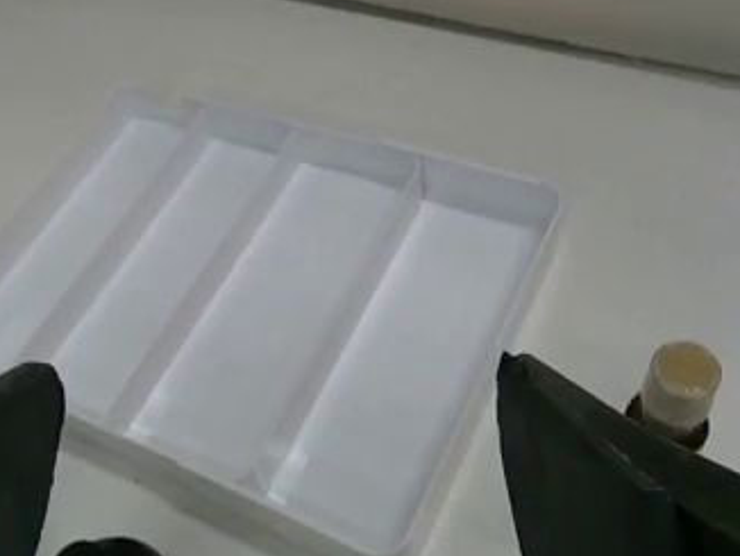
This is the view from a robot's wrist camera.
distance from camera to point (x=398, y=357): 56.9 centimetres.
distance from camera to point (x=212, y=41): 77.4 centimetres.
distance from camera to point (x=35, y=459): 13.2 centimetres.
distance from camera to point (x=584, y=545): 10.4 centimetres.
